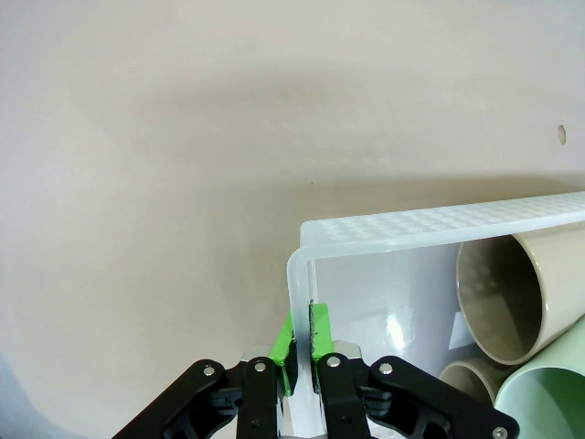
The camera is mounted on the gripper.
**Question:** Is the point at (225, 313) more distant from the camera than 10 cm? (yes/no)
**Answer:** yes

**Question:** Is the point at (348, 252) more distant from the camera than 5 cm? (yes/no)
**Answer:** yes

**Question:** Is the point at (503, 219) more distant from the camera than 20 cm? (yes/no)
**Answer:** no

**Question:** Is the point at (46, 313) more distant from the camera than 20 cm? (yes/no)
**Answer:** yes

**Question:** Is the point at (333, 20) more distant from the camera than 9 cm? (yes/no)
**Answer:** yes

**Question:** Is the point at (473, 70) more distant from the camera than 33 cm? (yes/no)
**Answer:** no

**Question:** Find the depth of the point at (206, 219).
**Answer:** about 22 cm

